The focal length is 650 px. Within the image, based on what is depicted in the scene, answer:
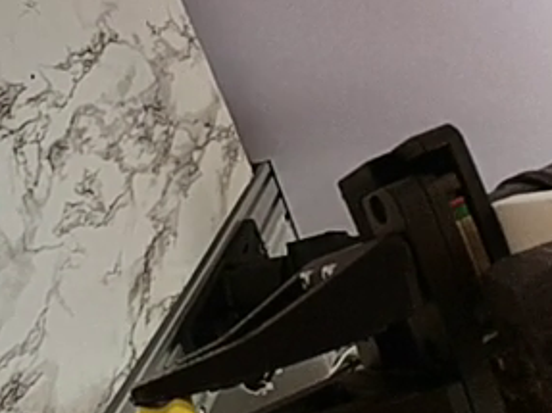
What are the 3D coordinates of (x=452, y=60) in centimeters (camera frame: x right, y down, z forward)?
(19.3, -15.2, 67.2)

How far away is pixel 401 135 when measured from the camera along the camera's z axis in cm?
72.7

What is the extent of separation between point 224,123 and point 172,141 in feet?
0.407

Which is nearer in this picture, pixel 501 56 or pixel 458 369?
pixel 458 369

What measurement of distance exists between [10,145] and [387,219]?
28.9cm

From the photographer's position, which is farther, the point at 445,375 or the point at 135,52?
the point at 135,52

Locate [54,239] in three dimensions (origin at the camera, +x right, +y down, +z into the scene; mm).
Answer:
(-142, 22, 403)

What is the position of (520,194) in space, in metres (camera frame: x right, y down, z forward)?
(0.072, -0.003, 0.184)

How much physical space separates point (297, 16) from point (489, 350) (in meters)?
0.571

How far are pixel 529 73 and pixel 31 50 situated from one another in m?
0.508

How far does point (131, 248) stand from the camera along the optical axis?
483 mm

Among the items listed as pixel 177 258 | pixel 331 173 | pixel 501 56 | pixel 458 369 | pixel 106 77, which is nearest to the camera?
pixel 458 369

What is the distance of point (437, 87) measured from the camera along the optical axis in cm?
68.9

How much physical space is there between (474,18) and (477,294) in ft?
1.800

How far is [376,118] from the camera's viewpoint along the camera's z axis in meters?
0.720

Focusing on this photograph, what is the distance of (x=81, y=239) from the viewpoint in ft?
1.409

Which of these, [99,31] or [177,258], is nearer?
[99,31]

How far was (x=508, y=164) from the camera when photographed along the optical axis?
0.718m

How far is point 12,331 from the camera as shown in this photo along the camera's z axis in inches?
13.85

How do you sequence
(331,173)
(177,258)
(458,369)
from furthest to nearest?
1. (331,173)
2. (177,258)
3. (458,369)

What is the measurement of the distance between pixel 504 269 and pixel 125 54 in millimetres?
439

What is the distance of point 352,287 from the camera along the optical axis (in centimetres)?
16.0

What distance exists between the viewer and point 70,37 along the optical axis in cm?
46.2
